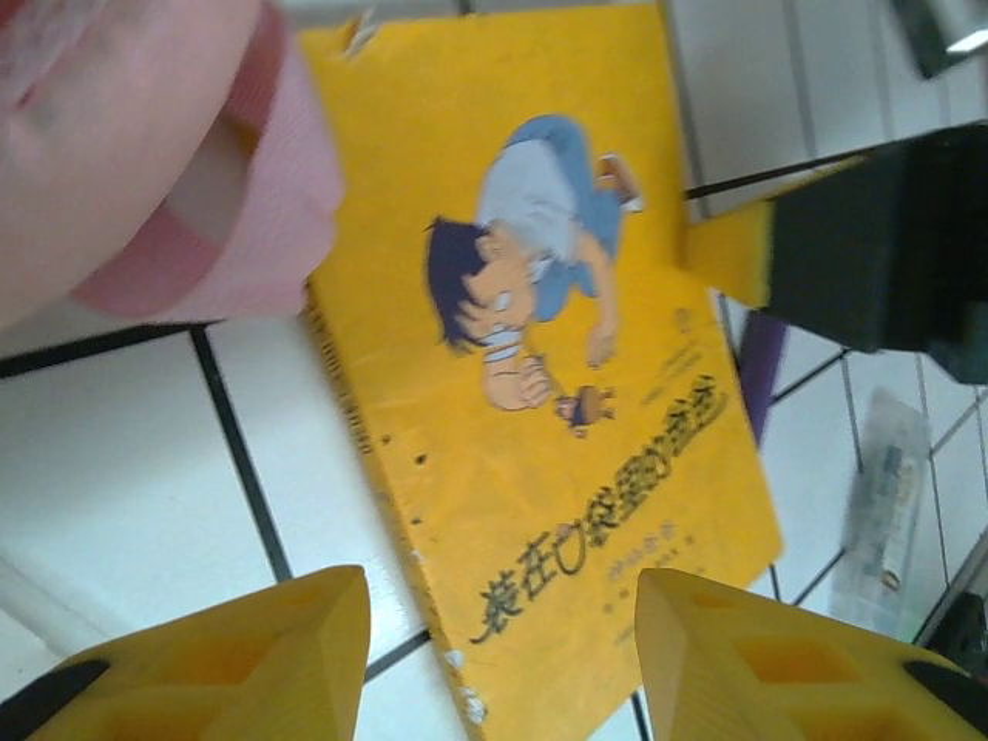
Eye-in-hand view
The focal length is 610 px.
- How far away is the book at (571, 386) from the hand's fingertips? Report lengths in meters.
- about 0.101 m
